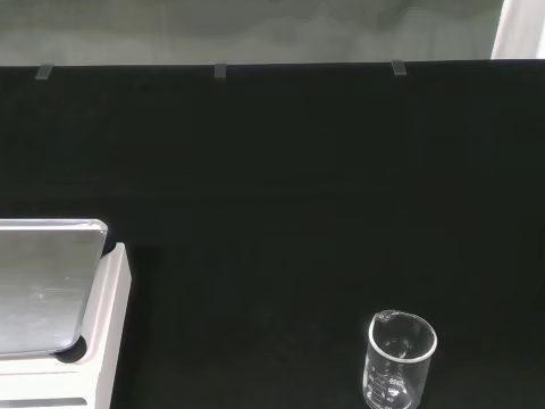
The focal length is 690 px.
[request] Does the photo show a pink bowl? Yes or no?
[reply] No.
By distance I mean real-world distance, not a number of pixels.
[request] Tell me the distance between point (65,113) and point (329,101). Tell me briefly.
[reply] Point (65,113) and point (329,101) sit about 14.3 in from each other.
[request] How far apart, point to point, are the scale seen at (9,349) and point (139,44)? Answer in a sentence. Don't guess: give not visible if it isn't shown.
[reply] The 3D distance between the scale seen at (9,349) and point (139,44) comes to 33.0 in.
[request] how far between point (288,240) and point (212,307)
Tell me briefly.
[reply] As the crow flies, point (288,240) to point (212,307) is 4.9 in.
